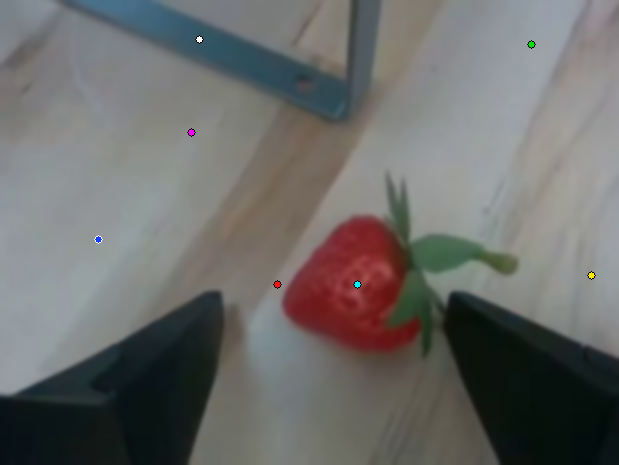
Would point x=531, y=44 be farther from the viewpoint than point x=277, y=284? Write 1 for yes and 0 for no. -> 1
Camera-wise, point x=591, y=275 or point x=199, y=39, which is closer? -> point x=591, y=275
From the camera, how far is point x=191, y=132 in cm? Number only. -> 13.7
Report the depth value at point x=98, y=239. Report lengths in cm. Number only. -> 12.5
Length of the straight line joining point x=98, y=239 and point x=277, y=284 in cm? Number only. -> 5.7
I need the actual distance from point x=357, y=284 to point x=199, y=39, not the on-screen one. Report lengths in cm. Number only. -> 11.4
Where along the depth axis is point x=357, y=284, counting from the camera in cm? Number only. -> 8.6
